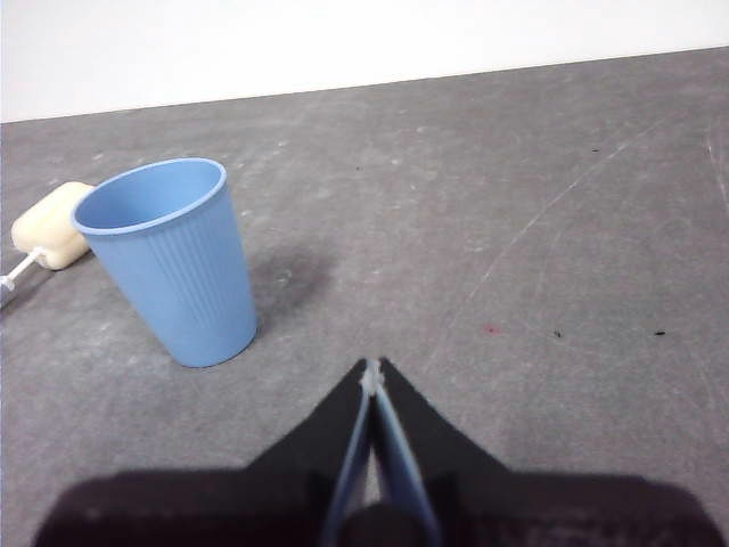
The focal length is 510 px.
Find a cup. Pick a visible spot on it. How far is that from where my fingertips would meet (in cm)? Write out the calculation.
Where the fingertips would meet: at (373, 371), depth ≈ 13.4 cm
Cup: at (157, 225), depth ≈ 25.1 cm
Ahead = object depth - fingertip depth = 25.1 - 13.4 = 11.7 cm
Right of the fingertips ≈ -10.5 cm
Down from the fingertips ≈ -4.9 cm
Total distance = √(ahead² + right² + down²) = √(11.7² + (-10.5)² + (-4.9)²) = 16.5 cm
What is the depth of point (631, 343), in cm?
27.4
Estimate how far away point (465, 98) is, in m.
0.624
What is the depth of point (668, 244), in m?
0.335
